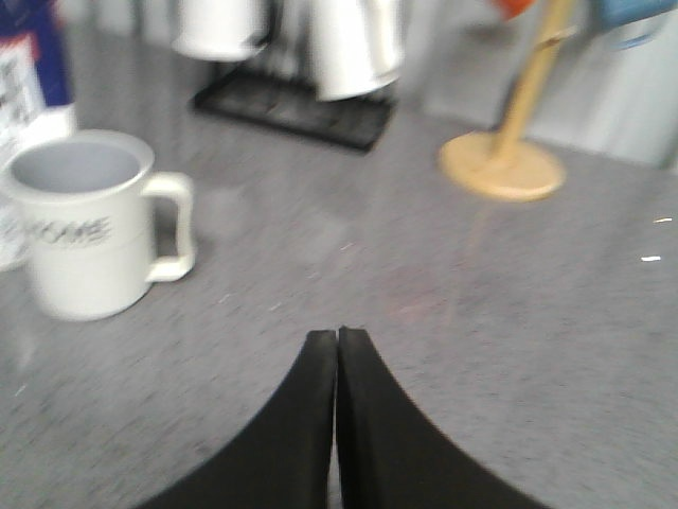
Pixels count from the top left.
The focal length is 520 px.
Of pixel <550, 152> and pixel <122, 234>, which one is farther from the camera?
A: pixel <550, 152>
B: pixel <122, 234>
A
Please report the distance between the lens and pixel <432, 264>.
A: 0.309 m
B: 0.448 m
C: 0.648 m
B
How far do you reckon pixel <518, 128> is from pixel <122, 234>?
A: 0.082 m
B: 0.142 m
C: 0.246 m
D: 0.425 m
D
Would you say pixel <653, 340> or pixel <299, 112> is farther from the camera?
A: pixel <653, 340>
B: pixel <299, 112>
B
